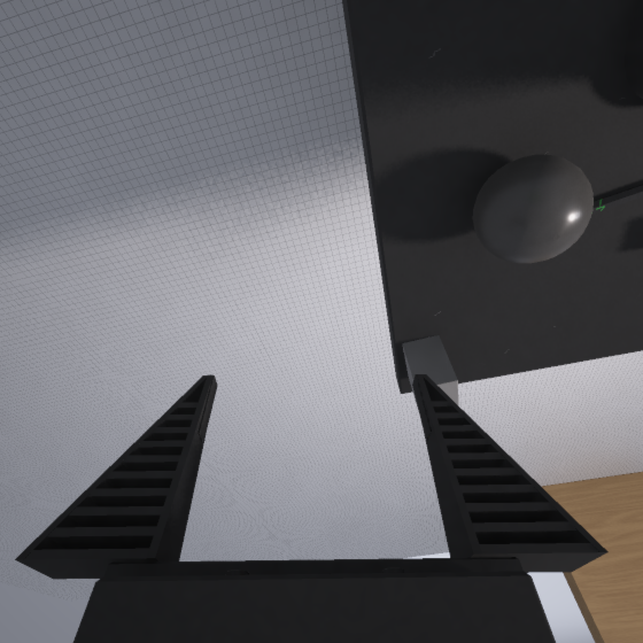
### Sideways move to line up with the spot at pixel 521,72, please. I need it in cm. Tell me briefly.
Should be 12.1 centimetres to the right.

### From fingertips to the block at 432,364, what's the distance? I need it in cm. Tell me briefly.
22.0 centimetres in a straight line.

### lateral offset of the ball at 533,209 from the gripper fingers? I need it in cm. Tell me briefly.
Approximately 12.3 centimetres to the right.

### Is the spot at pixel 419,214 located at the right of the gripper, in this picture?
yep

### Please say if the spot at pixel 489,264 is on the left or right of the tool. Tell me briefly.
Right!

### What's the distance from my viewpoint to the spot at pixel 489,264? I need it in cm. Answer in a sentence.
I'd estimate 29.9 centimetres.

